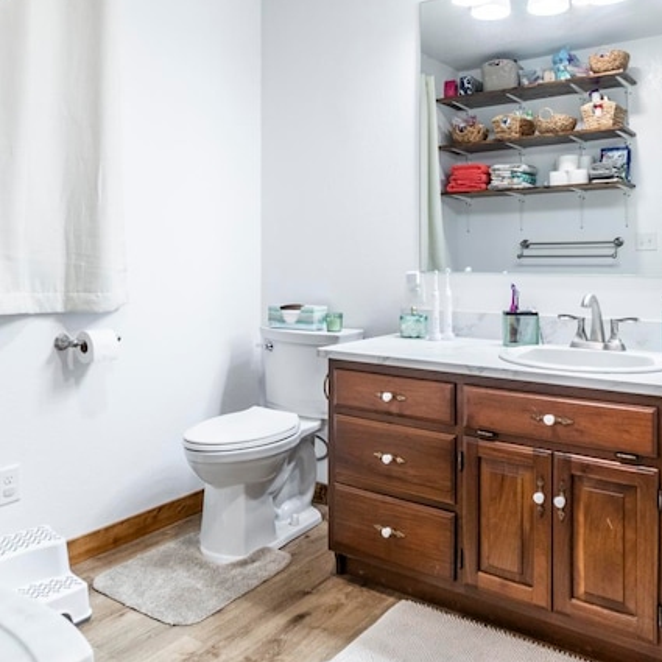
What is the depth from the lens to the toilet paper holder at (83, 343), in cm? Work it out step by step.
Edges: (53, 344), (120, 345)
True size across the line of sight ~ 24.1 cm
Size in the image = sqrt((120 - 53)**2 + (345 - 344)**2) = 67 px
Focal length ~ 700 px
Depth = focal length * true size / size in the image = 700 * 24.1 / 67 = 251.8 cm
